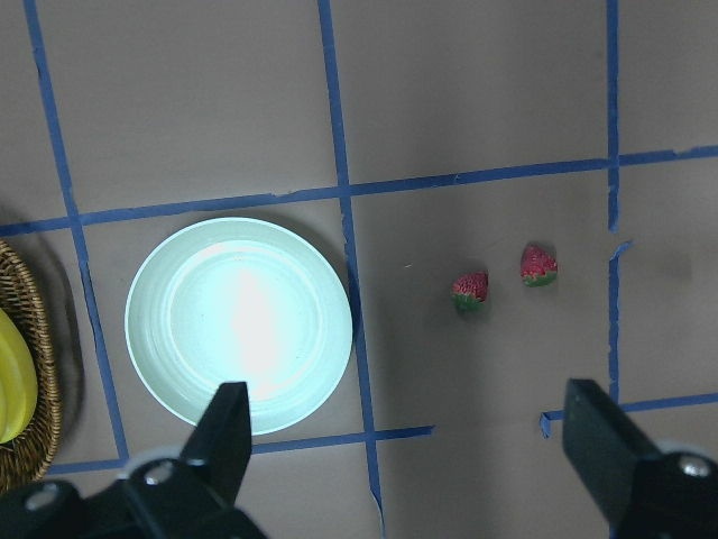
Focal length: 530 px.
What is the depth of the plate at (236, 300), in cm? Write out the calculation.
Real size ≈ 19.8 cm
Edge pixels: (126, 305), (351, 342)
Size in the image = √((351 - 126)² + (342 - 305)²) = 228 px
Distance from the camera = focal length · real size / size in the image = 530 · 19.8 / 228 = 46.0 cm
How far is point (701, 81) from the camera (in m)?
0.450
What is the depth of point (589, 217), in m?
0.470
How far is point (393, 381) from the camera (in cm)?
49.5
